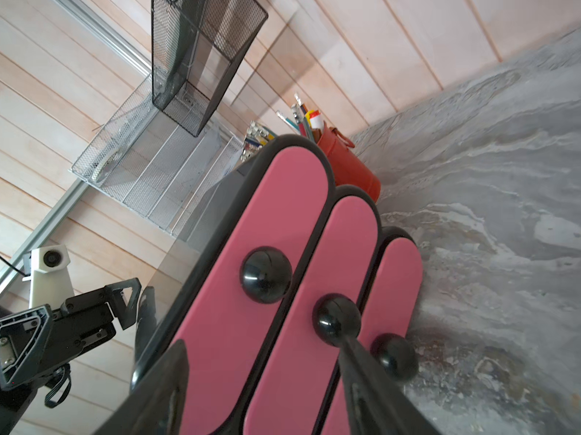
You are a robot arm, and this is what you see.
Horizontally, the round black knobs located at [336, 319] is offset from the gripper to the right.
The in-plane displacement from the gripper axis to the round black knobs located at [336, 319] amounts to 1.7 in to the right and 1.4 in down.
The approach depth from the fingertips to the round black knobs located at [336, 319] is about 1.9 in.
